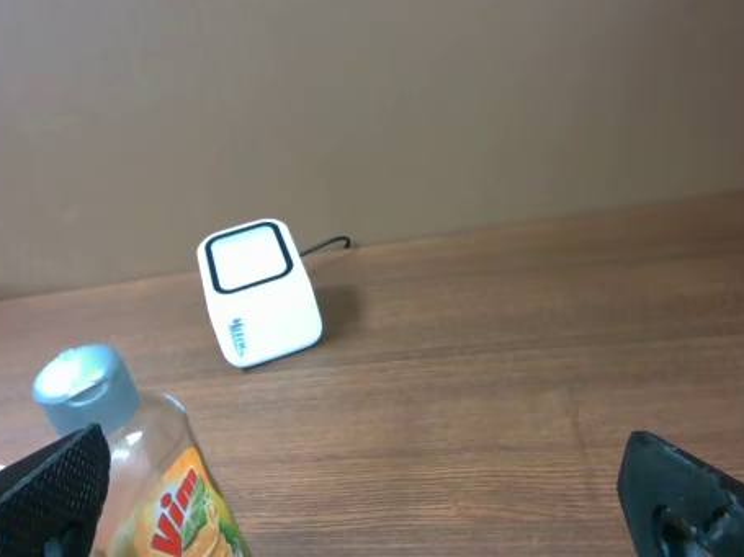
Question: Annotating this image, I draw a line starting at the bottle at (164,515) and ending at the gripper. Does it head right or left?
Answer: right

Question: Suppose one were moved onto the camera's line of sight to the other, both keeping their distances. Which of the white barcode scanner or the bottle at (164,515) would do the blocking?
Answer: the bottle

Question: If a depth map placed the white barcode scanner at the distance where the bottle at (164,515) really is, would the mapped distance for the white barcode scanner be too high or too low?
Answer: too low

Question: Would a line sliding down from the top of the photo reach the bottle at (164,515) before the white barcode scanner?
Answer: no

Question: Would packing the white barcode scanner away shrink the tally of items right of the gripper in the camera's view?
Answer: no

